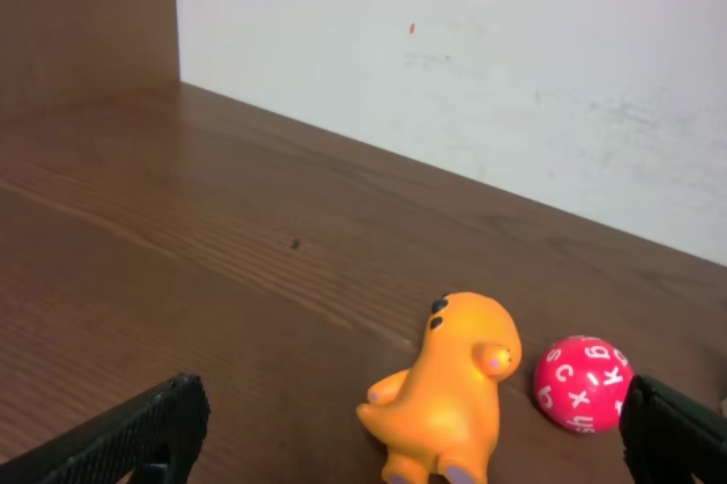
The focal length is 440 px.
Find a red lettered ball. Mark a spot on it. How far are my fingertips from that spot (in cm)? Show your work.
Where the fingertips would meet: at (403, 400), depth ≈ 9.5 cm
Red lettered ball: at (585, 373), depth ≈ 28.2 cm
Forward = object depth − fingertip depth = 28.2 − 9.5 = 18.7 cm
Right of the fingertips ≈ 11.5 cm
Down from the fingertips ≈ 4.9 cm
Straight-line distance = √(forward² + right² + down²) = √(18.7² + 11.5² + 4.9²) = 22.5 cm
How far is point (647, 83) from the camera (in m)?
0.499
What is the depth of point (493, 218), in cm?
53.8
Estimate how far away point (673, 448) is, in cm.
7.7
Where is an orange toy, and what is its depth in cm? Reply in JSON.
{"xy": [433, 411], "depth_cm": 22.1}
